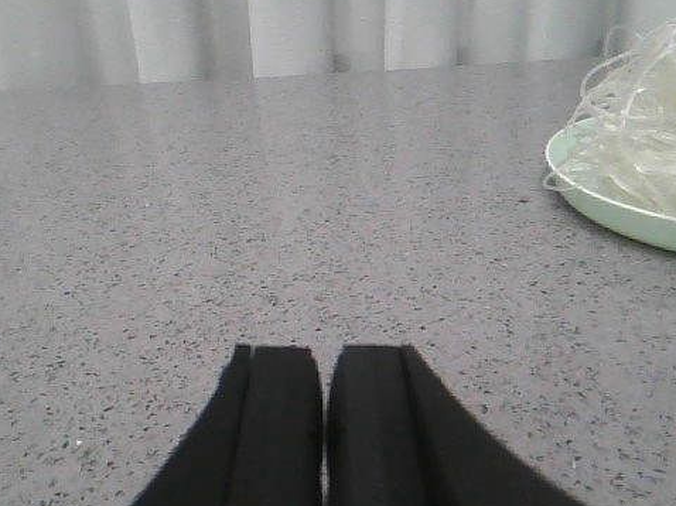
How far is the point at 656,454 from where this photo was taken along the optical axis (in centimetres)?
20.5

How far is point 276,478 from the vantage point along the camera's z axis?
3.22 inches

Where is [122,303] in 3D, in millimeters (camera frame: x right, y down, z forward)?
(-93, 22, 301)

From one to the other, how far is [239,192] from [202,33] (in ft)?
1.144

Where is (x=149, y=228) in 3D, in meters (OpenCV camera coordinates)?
(-0.101, -0.013, 0.370)

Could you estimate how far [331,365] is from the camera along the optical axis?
0.249 meters

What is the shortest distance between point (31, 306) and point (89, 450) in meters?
0.108

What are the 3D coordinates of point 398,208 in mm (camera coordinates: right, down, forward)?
(33, -24, 375)

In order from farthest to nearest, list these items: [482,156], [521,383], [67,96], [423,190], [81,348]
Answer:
[67,96] → [482,156] → [423,190] → [81,348] → [521,383]

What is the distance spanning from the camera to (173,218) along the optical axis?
0.381 metres

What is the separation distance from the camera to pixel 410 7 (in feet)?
2.155

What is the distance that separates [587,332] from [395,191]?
161 mm

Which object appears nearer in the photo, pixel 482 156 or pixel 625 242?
pixel 625 242

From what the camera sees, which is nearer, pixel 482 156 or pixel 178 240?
pixel 178 240

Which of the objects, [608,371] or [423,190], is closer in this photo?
[608,371]

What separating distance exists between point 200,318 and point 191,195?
0.142 m

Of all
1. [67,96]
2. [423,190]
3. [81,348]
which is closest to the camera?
[81,348]

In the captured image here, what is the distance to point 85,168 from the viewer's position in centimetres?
46.4

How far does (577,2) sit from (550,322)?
0.497 metres

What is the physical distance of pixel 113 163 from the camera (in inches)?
18.60

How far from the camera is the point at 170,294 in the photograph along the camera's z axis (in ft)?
0.999

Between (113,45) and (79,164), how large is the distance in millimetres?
284

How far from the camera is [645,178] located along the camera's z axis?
29.9 centimetres
